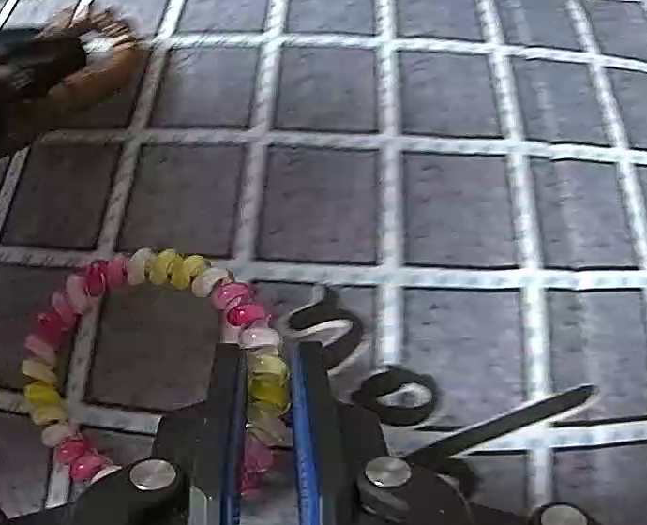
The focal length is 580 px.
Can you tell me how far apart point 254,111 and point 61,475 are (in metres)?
0.120

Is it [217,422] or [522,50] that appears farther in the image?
[522,50]

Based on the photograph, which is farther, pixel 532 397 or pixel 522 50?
pixel 522 50

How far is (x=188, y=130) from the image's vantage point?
17.2 cm

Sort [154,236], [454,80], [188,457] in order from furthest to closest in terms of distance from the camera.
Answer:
[454,80] → [154,236] → [188,457]

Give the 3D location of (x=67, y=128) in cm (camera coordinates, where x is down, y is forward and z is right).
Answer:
(-4.3, 17.2, -8.4)

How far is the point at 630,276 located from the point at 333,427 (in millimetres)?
111

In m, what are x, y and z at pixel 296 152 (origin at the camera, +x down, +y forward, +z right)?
(-0.032, 0.168, -0.008)

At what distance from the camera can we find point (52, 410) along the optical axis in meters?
0.131

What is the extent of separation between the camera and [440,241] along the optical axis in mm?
156

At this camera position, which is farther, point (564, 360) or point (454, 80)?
point (454, 80)

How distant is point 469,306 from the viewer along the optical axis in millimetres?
148

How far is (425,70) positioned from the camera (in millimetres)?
183

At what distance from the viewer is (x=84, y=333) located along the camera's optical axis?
0.471ft

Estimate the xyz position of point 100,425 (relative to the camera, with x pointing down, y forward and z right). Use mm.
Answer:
(42, 133, -55)

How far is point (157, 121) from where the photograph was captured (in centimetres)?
17.3

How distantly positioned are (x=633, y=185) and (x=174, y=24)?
0.168 metres

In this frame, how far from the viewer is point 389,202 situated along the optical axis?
0.161 m

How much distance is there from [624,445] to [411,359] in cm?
6.3

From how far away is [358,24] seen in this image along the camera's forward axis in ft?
0.628

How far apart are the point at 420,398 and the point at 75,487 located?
3.46 inches

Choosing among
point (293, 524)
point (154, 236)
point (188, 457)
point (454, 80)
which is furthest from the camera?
point (454, 80)

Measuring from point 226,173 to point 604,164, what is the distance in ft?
0.390
